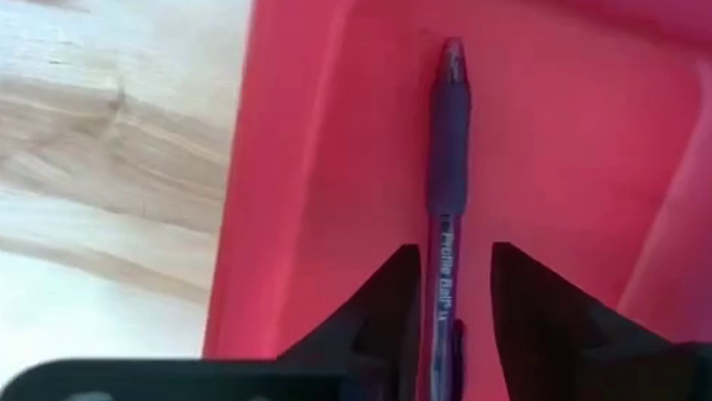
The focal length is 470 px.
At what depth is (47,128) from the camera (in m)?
0.135

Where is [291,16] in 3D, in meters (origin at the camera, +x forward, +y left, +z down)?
(0.128, 0.017, -0.050)

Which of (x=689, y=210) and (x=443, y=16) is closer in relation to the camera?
(x=443, y=16)

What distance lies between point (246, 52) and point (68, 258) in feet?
0.267

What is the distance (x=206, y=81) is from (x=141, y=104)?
0.019 metres

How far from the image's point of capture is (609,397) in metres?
0.053

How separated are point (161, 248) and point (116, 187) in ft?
0.072

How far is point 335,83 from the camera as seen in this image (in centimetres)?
13.5

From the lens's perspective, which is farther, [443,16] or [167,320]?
[167,320]

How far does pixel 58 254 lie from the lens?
147 mm

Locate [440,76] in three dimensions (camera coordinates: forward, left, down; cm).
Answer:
(13.2, -2.5, -3.6)

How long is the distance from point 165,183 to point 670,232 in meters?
0.166

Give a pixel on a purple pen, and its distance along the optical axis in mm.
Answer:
(447, 200), 138 mm

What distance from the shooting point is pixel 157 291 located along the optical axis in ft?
0.501

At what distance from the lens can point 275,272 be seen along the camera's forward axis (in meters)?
0.153

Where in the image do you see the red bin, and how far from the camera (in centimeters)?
[568,113], 14.0 centimeters

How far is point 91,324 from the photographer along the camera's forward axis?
155mm

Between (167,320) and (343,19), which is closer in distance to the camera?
(343,19)

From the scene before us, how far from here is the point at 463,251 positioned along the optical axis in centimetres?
15.4
